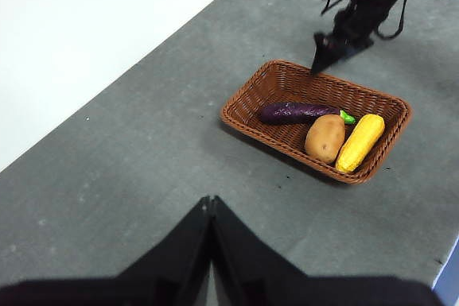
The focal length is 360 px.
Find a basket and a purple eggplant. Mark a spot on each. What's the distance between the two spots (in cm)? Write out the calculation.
Basket: at (288, 86), depth ≈ 74.7 cm
Purple eggplant: at (296, 110), depth ≈ 66.1 cm
Offset in the image plane ≈ 5.7 cm
Depth offset = 74.7 − 66.1 = 8.6 cm
Total distance = √(offset in the image plane² + depth offset²) = √(5.7² + 8.6²) = 10.3 cm
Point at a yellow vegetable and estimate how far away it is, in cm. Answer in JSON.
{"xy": [359, 143], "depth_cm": 57.8}
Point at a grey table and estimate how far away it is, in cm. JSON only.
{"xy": [134, 159], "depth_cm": 74.2}
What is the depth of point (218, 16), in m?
1.018
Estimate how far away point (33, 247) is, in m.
0.657
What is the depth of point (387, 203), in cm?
57.5
